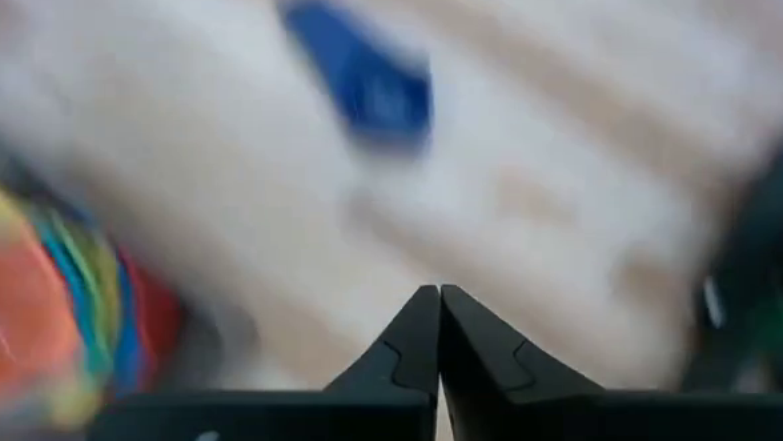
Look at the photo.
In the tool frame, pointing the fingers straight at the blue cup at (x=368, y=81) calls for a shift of 2.8 centimeters left and 4.8 centimeters up.
